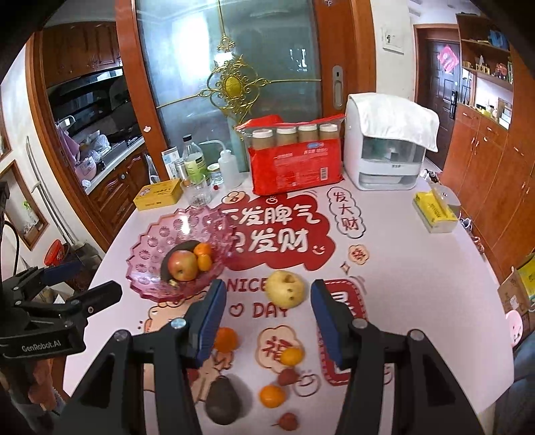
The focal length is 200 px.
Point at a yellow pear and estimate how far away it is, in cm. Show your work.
Position in the image: (286, 288)
Endpoints: (264, 289), (305, 289)
Size in the image = 305 − 264 = 41 px
Actual size ≈ 7.1 cm
Depth = focal length × actual size ÷ size in the image = 200 × 7.1 ÷ 41 = 34.6 cm
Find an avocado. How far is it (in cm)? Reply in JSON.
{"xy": [223, 400], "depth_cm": 20.9}
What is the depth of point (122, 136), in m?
1.493
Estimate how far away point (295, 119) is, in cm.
64.2
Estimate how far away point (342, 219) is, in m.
0.516
